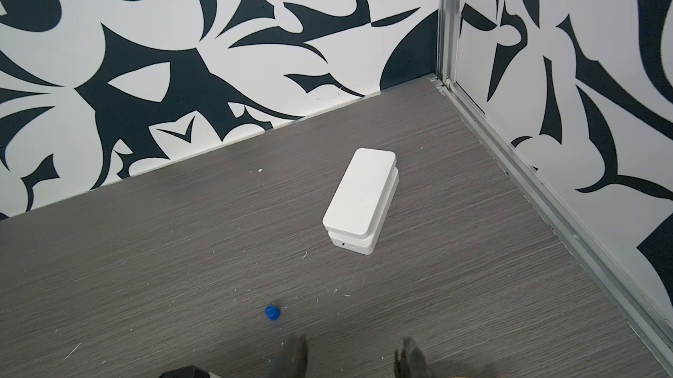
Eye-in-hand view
What is the projected distance from the fingertips to the white box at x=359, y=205 along the approach direction? (Unit: mm) Answer in a sentence.
The remaining forward travel before the fingers are even with the white box is 274 mm.
How far sideways must you move the gripper to be aligned with the white box? (Unit: mm) Answer in a sentence.
The off-center distance of the white box from the gripper centerline is 5 mm to the left.
